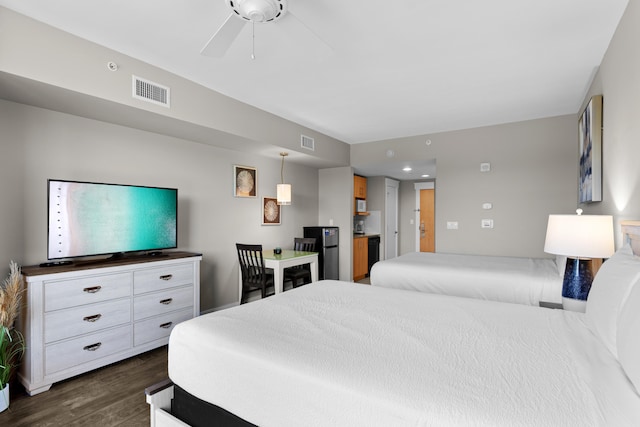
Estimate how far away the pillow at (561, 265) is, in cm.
270.5
